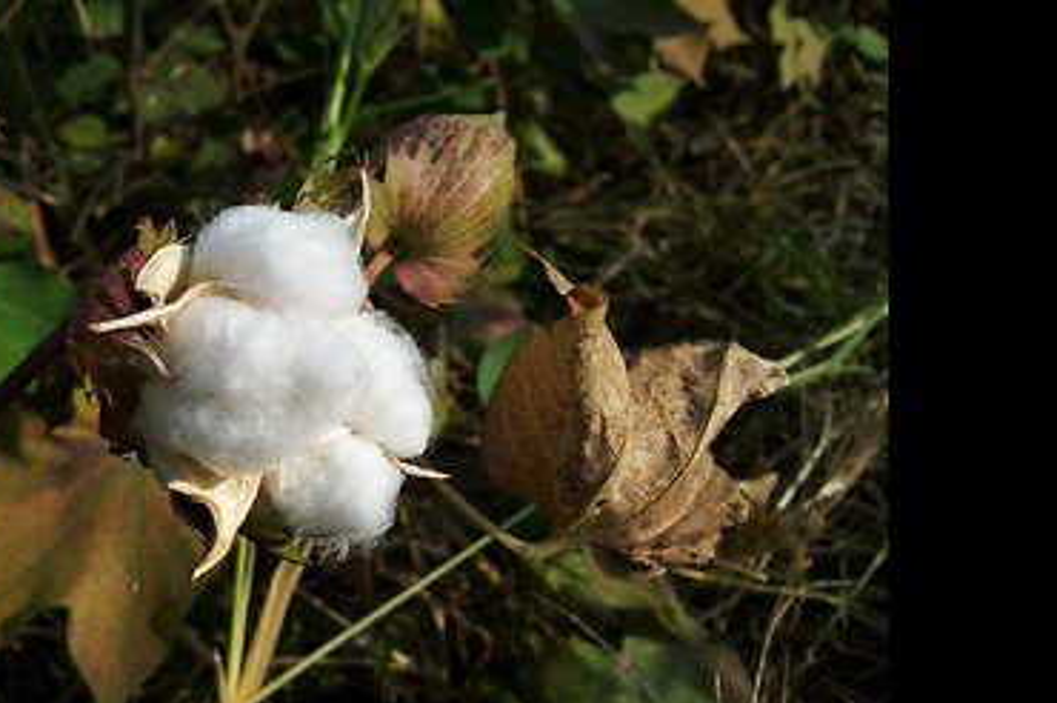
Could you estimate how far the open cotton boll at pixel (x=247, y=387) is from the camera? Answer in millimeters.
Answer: 556
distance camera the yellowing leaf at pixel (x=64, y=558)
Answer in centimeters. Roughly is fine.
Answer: 74
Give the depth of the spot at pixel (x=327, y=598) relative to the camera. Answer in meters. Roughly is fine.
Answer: 0.88
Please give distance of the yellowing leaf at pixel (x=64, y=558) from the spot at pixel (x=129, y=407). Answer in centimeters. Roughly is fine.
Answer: 17
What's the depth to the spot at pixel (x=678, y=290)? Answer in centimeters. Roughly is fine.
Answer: 101
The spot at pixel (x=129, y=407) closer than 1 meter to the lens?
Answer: yep
